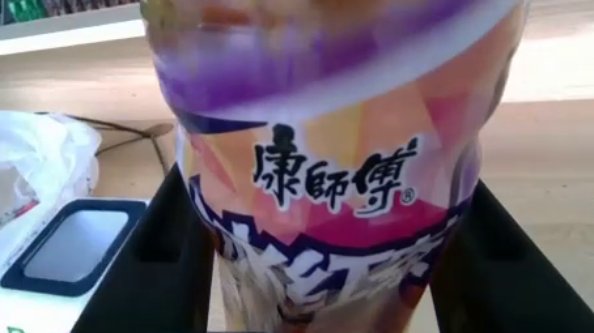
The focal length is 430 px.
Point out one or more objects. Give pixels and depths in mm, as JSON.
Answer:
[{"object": "scanner", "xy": [63, 273], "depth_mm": 309}, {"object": "bottle", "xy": [344, 110], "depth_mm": 62}]

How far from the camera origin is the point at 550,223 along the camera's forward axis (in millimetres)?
344

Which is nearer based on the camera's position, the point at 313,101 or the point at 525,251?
the point at 313,101

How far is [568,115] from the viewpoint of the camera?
46.5cm

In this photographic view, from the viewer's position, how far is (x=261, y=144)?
0.066m

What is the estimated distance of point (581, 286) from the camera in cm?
29.5

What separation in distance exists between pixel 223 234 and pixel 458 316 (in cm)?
4.9

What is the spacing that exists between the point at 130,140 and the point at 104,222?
1.016ft

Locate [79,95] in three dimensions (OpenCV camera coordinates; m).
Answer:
(-0.364, -0.118, 0.704)

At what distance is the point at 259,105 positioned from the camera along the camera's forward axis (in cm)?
6.3

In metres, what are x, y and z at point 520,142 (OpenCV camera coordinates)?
(0.224, -0.024, 0.441)

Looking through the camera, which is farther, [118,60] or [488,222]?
[118,60]

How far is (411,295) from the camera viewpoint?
0.303ft

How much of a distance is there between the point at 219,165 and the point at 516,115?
489 millimetres

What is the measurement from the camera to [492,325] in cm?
7.3

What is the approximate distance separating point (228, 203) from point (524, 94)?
51.5 centimetres

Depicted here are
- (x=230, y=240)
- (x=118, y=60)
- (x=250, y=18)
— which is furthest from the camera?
(x=118, y=60)

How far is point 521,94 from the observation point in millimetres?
504
